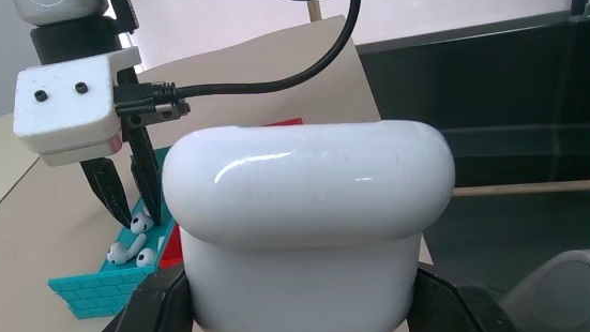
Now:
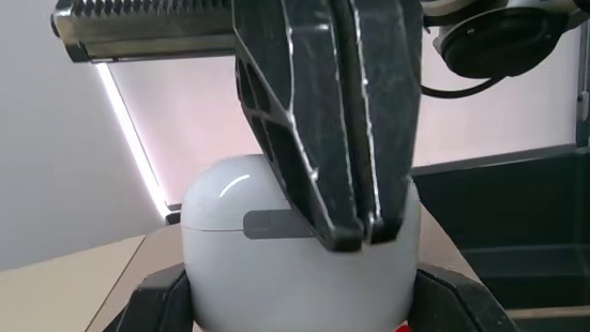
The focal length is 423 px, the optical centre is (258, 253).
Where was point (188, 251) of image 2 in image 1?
moved
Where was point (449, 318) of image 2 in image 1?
on the gripper
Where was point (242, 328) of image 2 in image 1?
moved
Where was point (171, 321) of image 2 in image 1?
on the gripper
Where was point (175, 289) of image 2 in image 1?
on the gripper
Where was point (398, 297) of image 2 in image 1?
on the gripper
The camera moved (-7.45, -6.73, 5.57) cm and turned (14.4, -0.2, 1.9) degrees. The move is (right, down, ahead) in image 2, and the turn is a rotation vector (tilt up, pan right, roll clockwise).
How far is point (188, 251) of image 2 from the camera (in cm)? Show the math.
Same point in image 1: it moved, so can't triangulate
Depth by eye ≈ 9.0 cm
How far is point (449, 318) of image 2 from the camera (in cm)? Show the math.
Same point in image 1: it moves with the camera, so can't triangulate
Depth by eye ≈ 7.8 cm
